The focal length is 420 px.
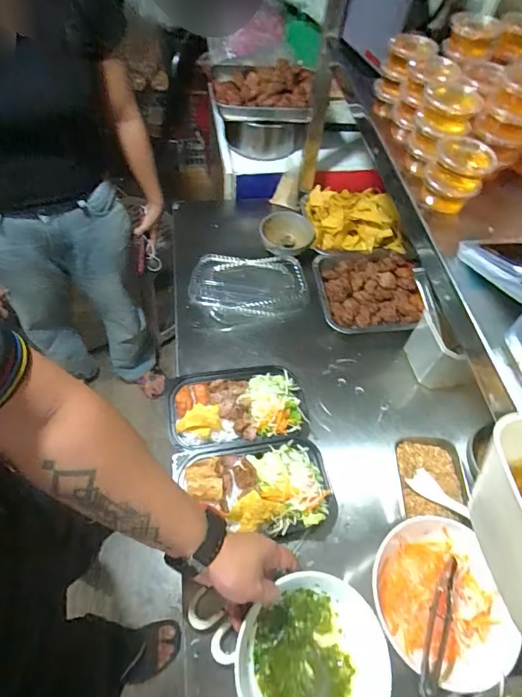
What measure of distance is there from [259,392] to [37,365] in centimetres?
39.4

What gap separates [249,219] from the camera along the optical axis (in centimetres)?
106.1

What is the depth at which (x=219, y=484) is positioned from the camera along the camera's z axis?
602 millimetres

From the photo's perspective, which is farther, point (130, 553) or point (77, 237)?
point (130, 553)

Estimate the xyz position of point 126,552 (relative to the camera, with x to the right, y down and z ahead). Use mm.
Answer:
(-414, 626, 1322)

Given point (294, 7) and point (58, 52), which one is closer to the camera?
point (58, 52)

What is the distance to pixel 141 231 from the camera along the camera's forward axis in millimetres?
1078

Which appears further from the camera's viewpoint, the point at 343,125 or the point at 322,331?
the point at 343,125

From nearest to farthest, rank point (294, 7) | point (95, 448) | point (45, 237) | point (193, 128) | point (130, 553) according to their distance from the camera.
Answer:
1. point (95, 448)
2. point (45, 237)
3. point (294, 7)
4. point (130, 553)
5. point (193, 128)

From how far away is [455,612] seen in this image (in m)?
0.550

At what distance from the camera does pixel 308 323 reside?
829 mm

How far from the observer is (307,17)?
3.299 feet

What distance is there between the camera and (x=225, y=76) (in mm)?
944

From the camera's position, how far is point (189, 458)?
0.643 meters

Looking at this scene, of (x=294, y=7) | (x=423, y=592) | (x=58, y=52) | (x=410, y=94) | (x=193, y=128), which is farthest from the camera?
(x=193, y=128)

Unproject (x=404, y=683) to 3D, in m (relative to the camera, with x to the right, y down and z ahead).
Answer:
(0.212, 0.495, 0.646)

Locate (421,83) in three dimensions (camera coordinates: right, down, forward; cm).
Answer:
(18.2, -29.9, 46.2)

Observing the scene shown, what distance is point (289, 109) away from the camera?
0.854 meters

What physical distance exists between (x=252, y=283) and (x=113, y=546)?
983 mm

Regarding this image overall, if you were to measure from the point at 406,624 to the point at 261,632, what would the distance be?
18.5 centimetres

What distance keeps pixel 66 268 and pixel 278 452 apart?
705 mm

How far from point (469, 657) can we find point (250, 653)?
268 millimetres

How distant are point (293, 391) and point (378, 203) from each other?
0.464 metres
